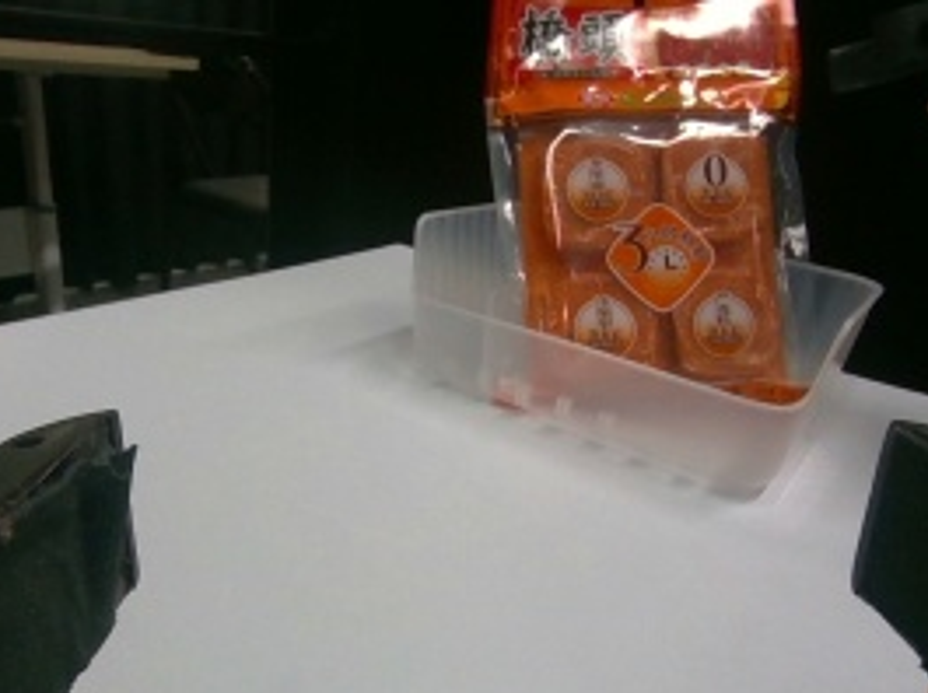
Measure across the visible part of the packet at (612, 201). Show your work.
Physical size: about 16.7 cm
Endpoints: (499, 201), (800, 201)
Size in the image = 800 - 499 = 301 px
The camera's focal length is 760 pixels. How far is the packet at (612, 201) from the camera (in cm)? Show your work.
Depth = focal length * physical size / size in the image = 760 * 16.7 / 301 = 42.2 cm
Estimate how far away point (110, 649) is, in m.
0.24
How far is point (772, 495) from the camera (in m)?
0.38
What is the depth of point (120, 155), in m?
2.33
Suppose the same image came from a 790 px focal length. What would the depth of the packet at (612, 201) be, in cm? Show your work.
Depth = focal length * physical size / size in the image = 790 * 16.7 / 301 = 43.8 cm
